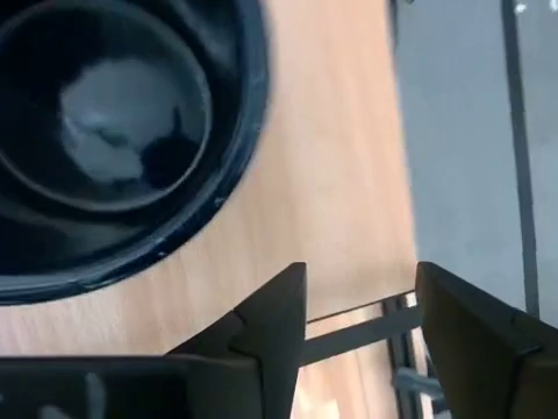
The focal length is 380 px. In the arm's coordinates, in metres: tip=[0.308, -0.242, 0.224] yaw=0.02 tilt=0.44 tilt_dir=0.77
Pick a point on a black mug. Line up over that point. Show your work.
Black mug: pixel (91, 128)
Going straight down, the gripper lands at: (299, 239)
Offset right in the picture ~ -0.089 m
Offset up in the picture ~ 0.049 m
Picture right, in the arm's axes = (cos(yaw), sin(yaw)) = (cos(0.02), sin(0.02)) = (1.000, 0.020)
Picture up, in the arm's axes = (-sin(yaw), cos(yaw)) = (-0.020, 1.000)
Move = offset right * picture right + offset up * picture up = -0.089 * (1.000, 0.020) + 0.049 * (-0.020, 1.000) = (-0.090, 0.047) m
Goal = tip + move = (0.308, -0.242) + (-0.090, 0.047) = (0.218, -0.195) m
Distance to move = sqrt((-0.090)**2 + 0.047**2) = 0.102 m
Lined up to begin with (within 0.02 m)? 0.102 >= 0.02, so no
